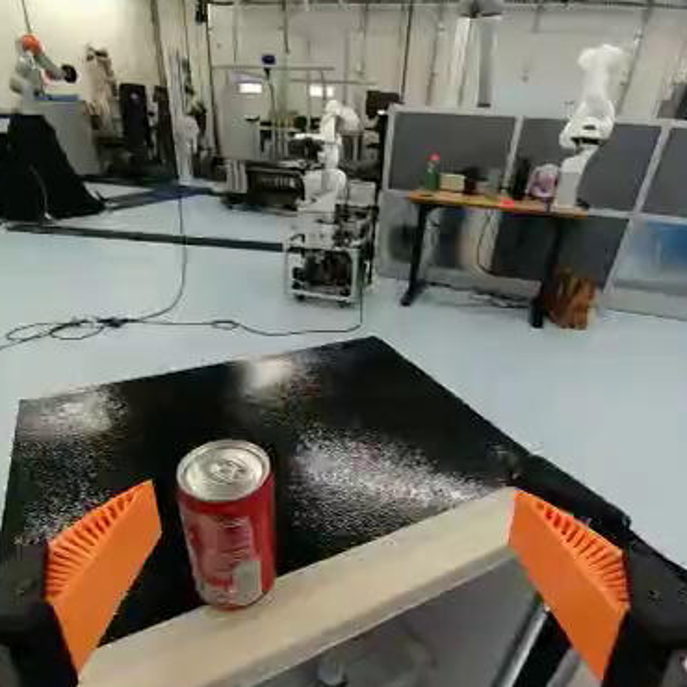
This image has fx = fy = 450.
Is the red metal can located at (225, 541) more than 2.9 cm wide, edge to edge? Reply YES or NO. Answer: YES
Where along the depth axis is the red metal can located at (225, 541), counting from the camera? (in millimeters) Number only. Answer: 264
